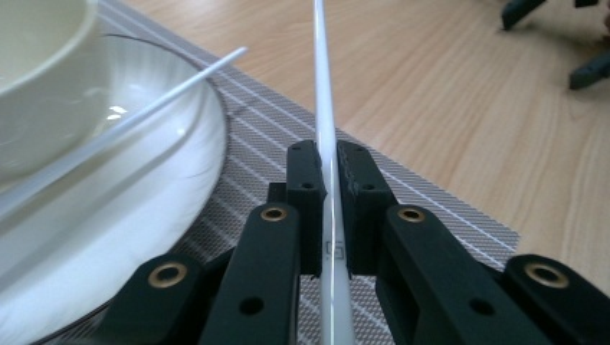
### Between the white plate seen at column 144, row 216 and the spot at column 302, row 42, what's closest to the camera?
The white plate seen at column 144, row 216, I think.

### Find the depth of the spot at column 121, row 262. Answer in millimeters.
136 millimeters or so.

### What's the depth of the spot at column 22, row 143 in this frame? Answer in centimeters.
Estimated at 11.4 centimeters.

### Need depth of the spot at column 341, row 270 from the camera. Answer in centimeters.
It's roughly 8.4 centimeters from the lens.

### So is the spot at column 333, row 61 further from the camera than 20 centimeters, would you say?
yes

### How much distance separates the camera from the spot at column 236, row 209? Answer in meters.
Close to 0.165 meters.

